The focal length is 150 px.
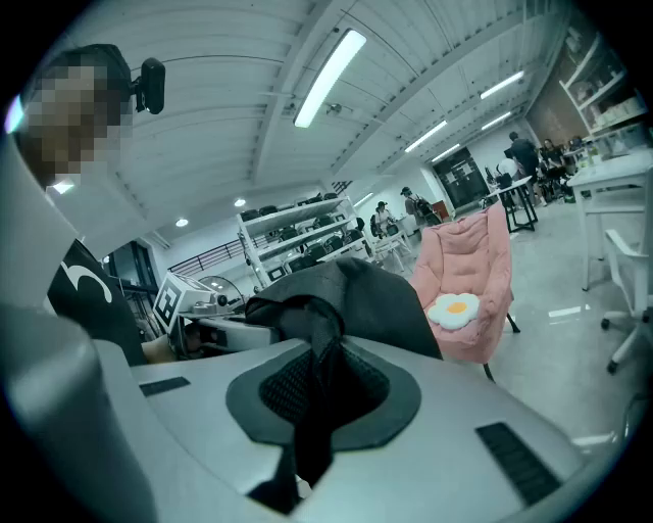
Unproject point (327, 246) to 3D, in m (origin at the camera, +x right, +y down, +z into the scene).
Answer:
(-0.021, -0.246, 2.657)

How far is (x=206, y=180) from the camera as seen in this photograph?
6.268 ft

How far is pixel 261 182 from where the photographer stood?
266.3 centimetres

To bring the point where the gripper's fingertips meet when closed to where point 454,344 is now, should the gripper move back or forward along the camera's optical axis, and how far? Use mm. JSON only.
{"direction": "forward", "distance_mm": 484}

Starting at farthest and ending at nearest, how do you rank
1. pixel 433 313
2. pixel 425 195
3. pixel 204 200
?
pixel 425 195 > pixel 204 200 > pixel 433 313

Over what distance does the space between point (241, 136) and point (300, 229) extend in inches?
65.53

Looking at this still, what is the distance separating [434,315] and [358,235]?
2.30 metres

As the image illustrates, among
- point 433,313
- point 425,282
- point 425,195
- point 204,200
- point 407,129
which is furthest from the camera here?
point 425,195

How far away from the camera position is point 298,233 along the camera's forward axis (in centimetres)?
251.0

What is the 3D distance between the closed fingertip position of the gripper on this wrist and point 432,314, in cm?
98.1

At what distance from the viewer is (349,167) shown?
144.39 inches

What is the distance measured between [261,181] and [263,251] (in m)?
1.58

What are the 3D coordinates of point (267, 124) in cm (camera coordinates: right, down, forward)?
(-73.3, -165.9, 143.6)

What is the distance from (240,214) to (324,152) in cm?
213.7

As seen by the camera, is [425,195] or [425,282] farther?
[425,195]

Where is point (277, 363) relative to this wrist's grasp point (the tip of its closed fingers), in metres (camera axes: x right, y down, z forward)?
(-0.020, 0.000, -0.037)

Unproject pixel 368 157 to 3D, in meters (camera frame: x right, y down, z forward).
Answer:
(1.080, -2.743, 3.593)

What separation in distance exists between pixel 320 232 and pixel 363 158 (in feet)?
8.44

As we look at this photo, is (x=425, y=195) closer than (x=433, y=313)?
No

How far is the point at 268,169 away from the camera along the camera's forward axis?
2.49 m

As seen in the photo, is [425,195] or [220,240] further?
[425,195]

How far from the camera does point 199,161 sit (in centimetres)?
153.0

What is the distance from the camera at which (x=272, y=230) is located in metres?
2.60

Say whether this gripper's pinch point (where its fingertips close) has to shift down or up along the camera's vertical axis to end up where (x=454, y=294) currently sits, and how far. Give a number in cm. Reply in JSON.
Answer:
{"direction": "down", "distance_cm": 16.8}

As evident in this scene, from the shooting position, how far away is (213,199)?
236.3 centimetres

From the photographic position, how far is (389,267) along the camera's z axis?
10.867 feet

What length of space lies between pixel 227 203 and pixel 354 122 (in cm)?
284.5
